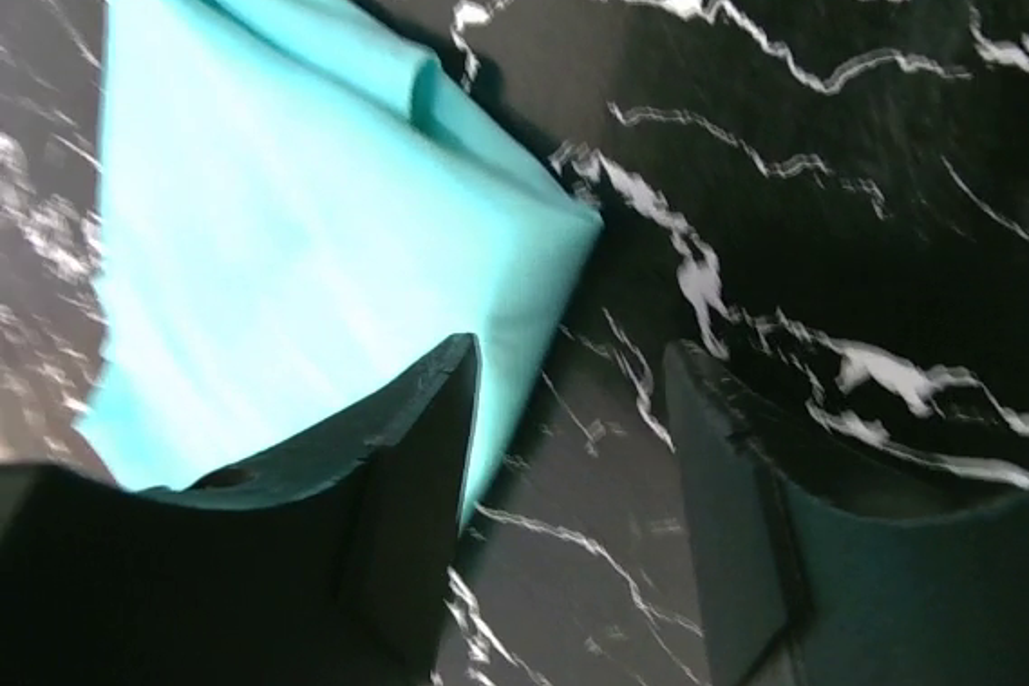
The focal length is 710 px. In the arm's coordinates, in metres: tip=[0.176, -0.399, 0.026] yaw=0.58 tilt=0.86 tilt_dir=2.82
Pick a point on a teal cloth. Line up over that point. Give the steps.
Teal cloth: at (319, 212)
Where the gripper would land: (616, 340)
Gap right in the image: about -0.073 m
Gap up in the image: about 0.025 m
Image right, in the arm's axes = (cos(yaw), sin(yaw)) = (cos(0.58), sin(0.58)) = (0.836, 0.548)
Image up, in the arm's axes = (-sin(yaw), cos(yaw)) = (-0.548, 0.836)
Move = gap right * image right + gap up * image up = -0.073 * (0.836, 0.548) + 0.025 * (-0.548, 0.836) = (-0.075, -0.019) m
Target = tip + move = (0.176, -0.399) + (-0.075, -0.019) = (0.101, -0.418) m
Distance to move = sqrt((-0.075)^2 + (-0.019)^2) = 0.077 m
Already lined up (within 0.02 m)? 0.077 >= 0.02, so no
